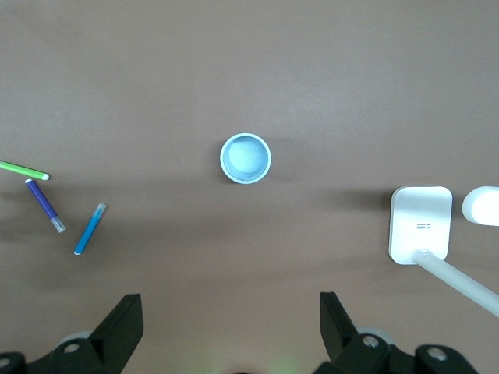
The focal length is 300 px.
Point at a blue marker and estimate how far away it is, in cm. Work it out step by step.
Position in the image: (90, 227)
Edge pixels: (77, 254), (103, 204)
Apparent size = √((103 − 77)² + (254 − 204)²) = 56 px
Actual size ≈ 12.9 cm
Distance = focal length × actual size ÷ apparent size = 300 × 12.9 ÷ 56 = 69.1 cm
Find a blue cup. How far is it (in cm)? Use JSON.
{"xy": [245, 158], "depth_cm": 62.1}
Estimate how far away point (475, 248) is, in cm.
64.5
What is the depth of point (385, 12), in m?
0.57
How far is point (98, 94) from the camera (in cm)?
61.7
